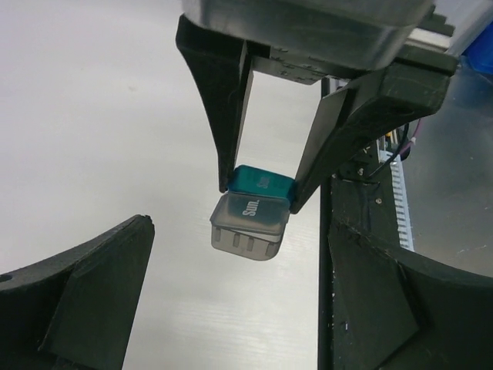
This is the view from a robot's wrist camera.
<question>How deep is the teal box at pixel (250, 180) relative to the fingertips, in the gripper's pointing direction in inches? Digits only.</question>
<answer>1.5</answer>
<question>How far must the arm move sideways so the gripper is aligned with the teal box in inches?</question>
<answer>0.2 right</answer>
